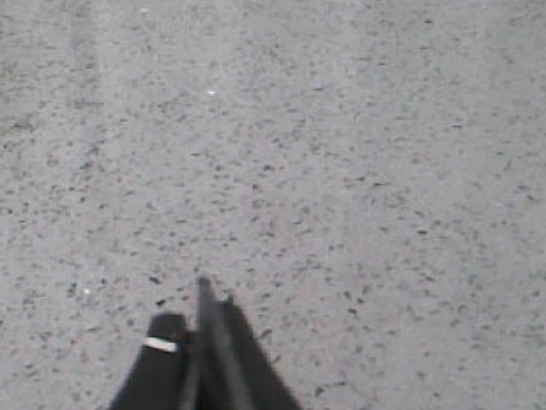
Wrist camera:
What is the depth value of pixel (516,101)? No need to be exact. 0.30 m
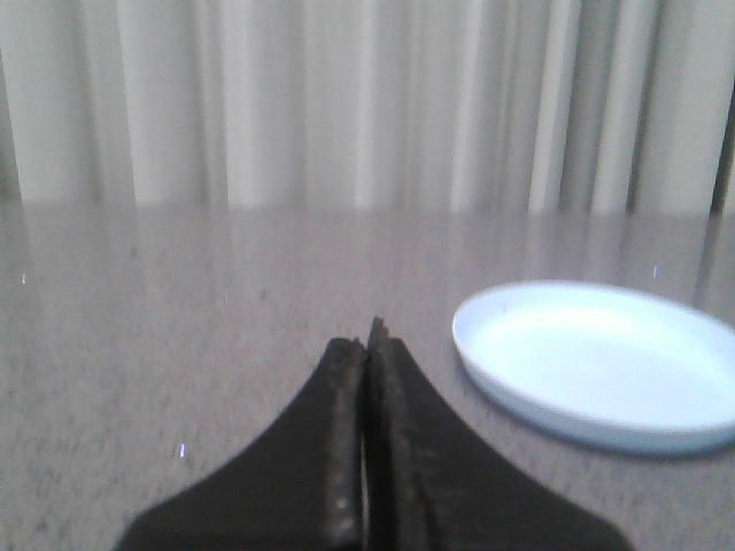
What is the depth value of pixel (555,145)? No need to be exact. 0.75 m
